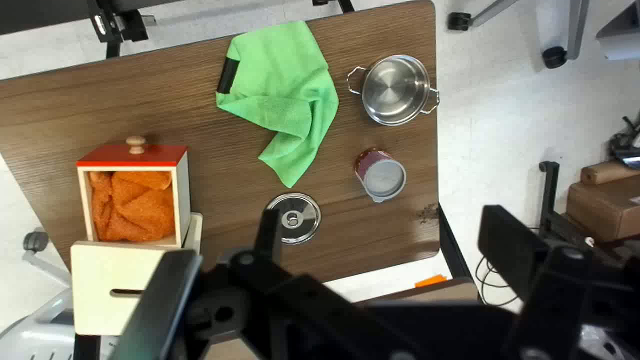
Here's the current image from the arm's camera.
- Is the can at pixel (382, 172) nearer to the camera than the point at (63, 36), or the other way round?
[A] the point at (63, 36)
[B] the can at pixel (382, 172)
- B
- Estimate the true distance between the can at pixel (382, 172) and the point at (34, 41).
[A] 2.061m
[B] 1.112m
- B
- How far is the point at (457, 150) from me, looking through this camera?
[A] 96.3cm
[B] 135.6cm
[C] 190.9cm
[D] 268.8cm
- B
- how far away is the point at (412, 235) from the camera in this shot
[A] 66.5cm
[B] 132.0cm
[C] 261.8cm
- A
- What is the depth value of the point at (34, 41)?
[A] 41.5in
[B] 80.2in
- A
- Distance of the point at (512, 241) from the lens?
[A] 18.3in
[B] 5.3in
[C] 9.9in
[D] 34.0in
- B
